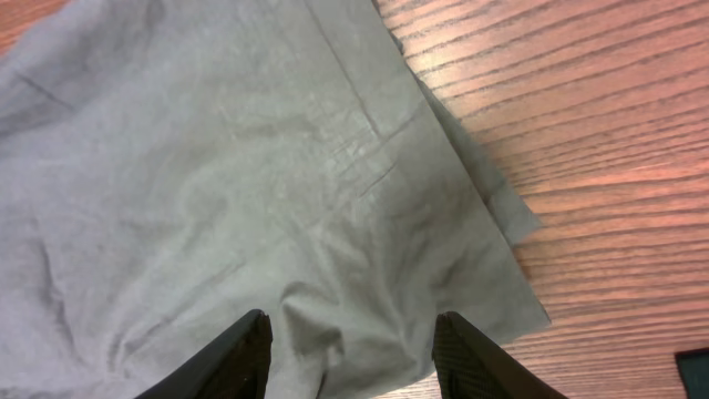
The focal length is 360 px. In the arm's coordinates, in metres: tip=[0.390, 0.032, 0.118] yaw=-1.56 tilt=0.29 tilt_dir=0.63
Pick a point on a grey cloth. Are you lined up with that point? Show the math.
Grey cloth: pixel (239, 173)
Where the gripper would land: (388, 218)
Gap right in the image ≈ -0.097 m
Gap up in the image ≈ 0.024 m
Image right, in the arm's axes = (cos(yaw), sin(yaw)) = (cos(-1.56), sin(-1.56)) = (0.011, -1.000)
Image up, in the arm's axes = (-sin(yaw), cos(yaw)) = (1.000, 0.011)
Move = gap right * image right + gap up * image up = -0.097 * (0.011, -1.000) + 0.024 * (1.000, 0.011) = (0.023, 0.097) m
Goal = tip + move = (0.390, 0.032) + (0.023, 0.097) = (0.413, 0.129) m
Distance to move = sqrt(0.023^2 + 0.097^2) = 0.100 m
Lined up (within 0.02 m)? 0.100 >= 0.02, so no
